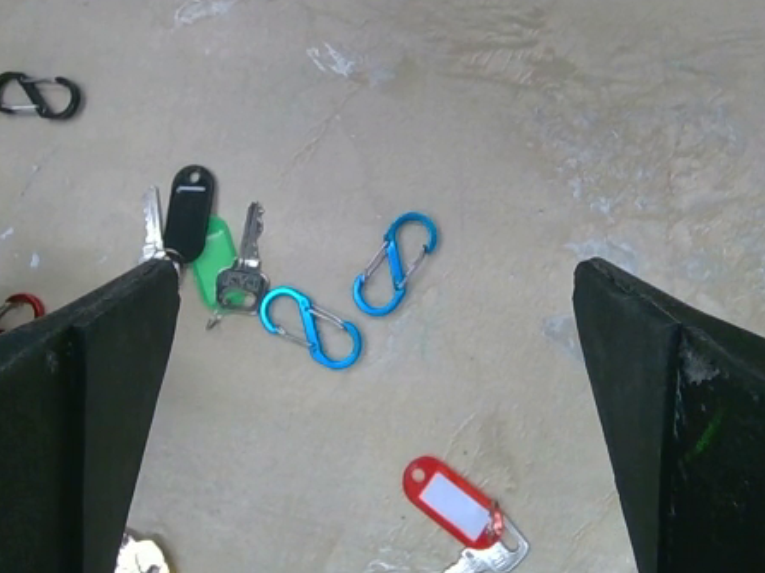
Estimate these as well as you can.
<question>From the camera's view, which of the two is not the rightmost: the red-tagged key at 438,491 or the red clip at 16,300?</question>
<answer>The red clip.</answer>
<question>If the black clip at 9,77 were pushed to the left in the image, would it end up nearer the photo's centre?</question>
<answer>No.</answer>
<question>To guard the red clip at 16,300 against a sideways collision with the red-tagged key at 438,491, on which side of the red clip at 16,300 should a bumper go, left or right?</question>
<answer>Right.</answer>
<question>Scrolling through this picture from its upper end, which of the black clip at 9,77 or the red clip at 16,300 do you come across first?</question>
<answer>The black clip.</answer>
